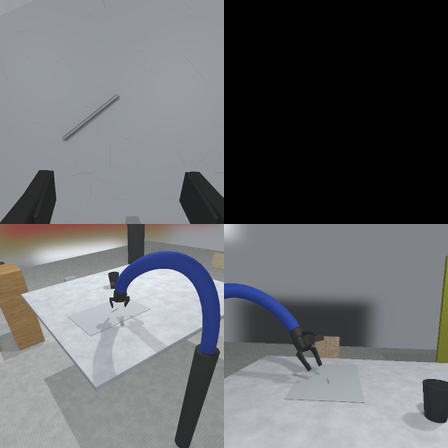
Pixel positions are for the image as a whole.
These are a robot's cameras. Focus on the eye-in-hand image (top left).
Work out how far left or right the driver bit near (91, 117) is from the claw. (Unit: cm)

left 1.7 cm

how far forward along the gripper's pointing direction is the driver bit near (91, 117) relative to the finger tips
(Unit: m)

approximately 0.069 m

